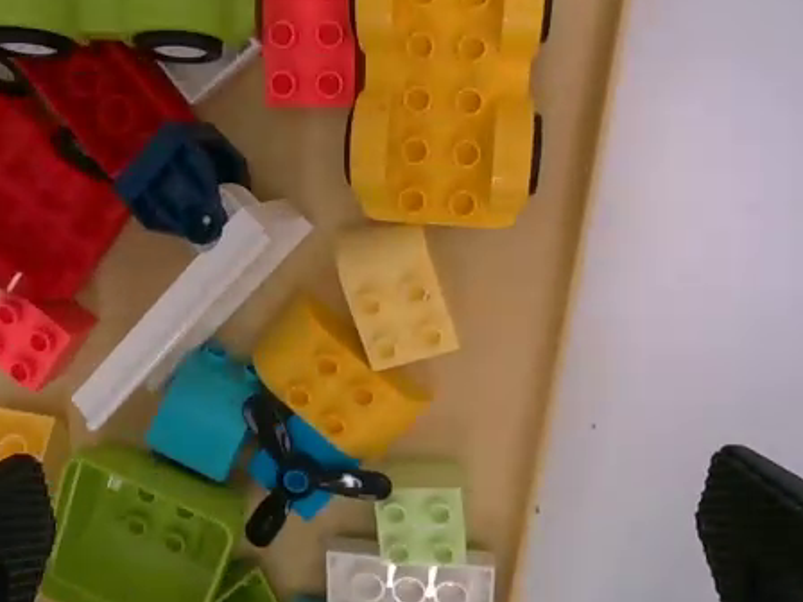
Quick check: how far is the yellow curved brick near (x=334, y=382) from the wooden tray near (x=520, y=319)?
Looks like 2.8 in.
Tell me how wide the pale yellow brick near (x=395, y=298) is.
1.3 in or so.
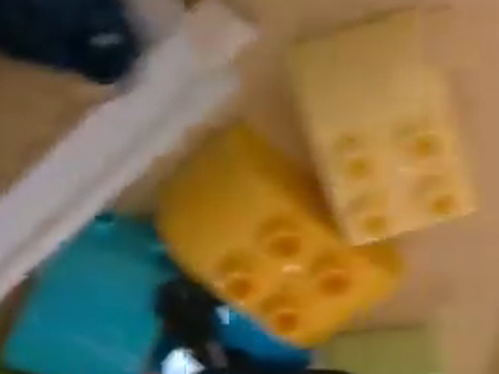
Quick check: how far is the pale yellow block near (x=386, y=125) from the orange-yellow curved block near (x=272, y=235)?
Looks like 1.5 in.
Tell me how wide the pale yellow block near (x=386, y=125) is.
1.3 in or so.
